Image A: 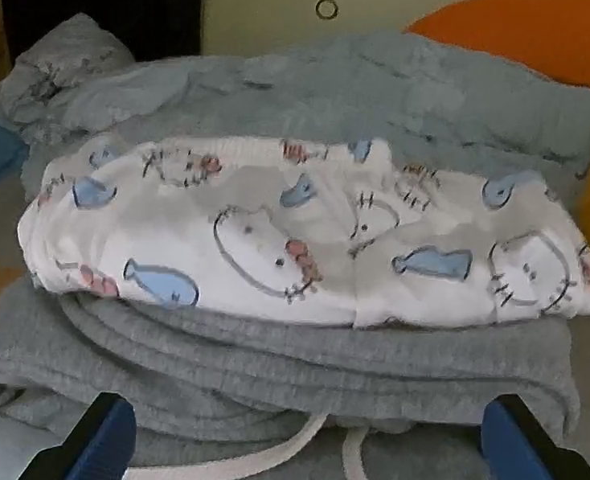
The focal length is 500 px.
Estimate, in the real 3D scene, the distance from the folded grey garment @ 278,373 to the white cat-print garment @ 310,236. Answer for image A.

distance from the folded grey garment @ 278,373 to the white cat-print garment @ 310,236 is roughly 5.2 centimetres

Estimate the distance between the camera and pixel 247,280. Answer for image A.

The distance between the camera and pixel 247,280 comes out to 17.2 centimetres.

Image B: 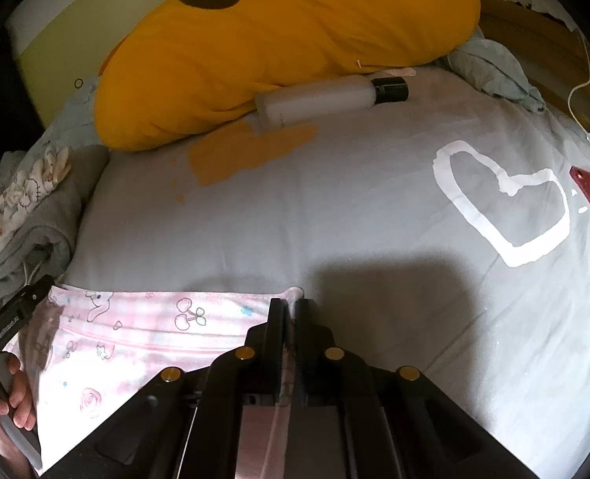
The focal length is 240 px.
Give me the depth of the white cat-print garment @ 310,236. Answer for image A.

In camera coordinates, the white cat-print garment @ 310,236 has a depth of 18.4 centimetres.

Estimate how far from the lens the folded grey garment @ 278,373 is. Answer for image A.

The depth of the folded grey garment @ 278,373 is 17.5 centimetres.

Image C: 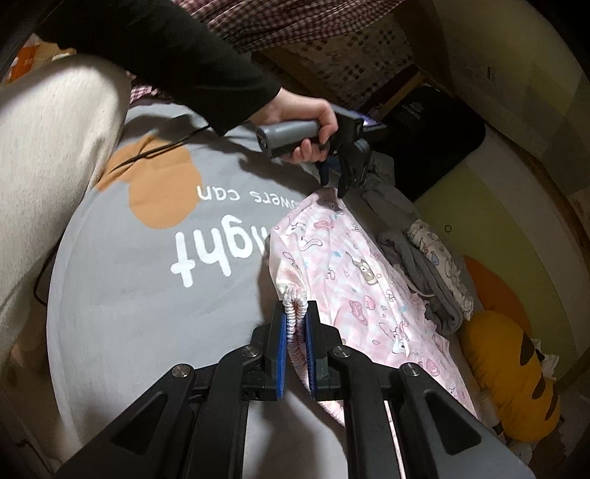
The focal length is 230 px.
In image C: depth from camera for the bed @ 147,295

The z-distance from the camera to the bed @ 147,295 is 10.5 centimetres.

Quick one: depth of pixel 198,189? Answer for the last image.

Pixel 198,189 lies at roughly 17.3 centimetres from the camera.

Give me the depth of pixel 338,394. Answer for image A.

The range from the camera to pixel 338,394 is 17.1 centimetres.

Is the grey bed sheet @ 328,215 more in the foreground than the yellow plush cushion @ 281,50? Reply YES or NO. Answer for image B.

YES.

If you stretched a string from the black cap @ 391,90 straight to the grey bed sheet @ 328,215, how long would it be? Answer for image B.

The actual distance between the black cap @ 391,90 and the grey bed sheet @ 328,215 is close to 19.8 centimetres.

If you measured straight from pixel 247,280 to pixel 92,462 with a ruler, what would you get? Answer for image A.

Measured point to point, pixel 247,280 and pixel 92,462 are 9.6 centimetres apart.

